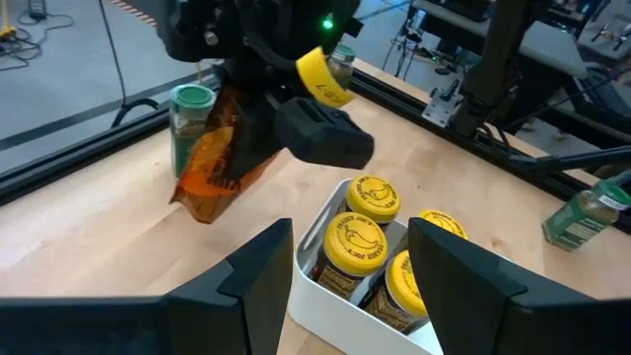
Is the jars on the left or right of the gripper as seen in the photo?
Right.
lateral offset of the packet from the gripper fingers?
3.4 inches left.
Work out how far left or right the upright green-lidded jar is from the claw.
5.5 inches left.
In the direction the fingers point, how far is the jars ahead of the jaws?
4.3 inches.
